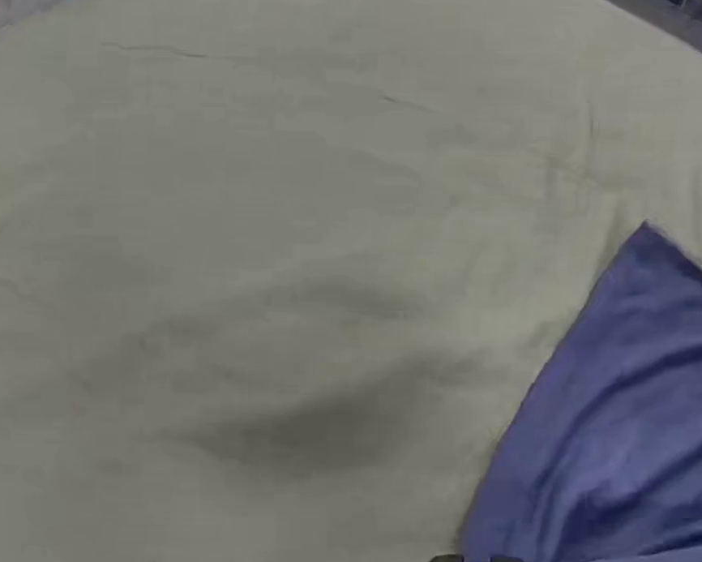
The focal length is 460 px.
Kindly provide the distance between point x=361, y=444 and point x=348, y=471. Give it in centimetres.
1.5 centimetres
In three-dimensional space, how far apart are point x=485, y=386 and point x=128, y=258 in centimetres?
23.3 centimetres
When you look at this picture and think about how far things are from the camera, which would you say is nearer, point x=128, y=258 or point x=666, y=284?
point x=666, y=284
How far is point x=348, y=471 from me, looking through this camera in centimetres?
20.9 centimetres
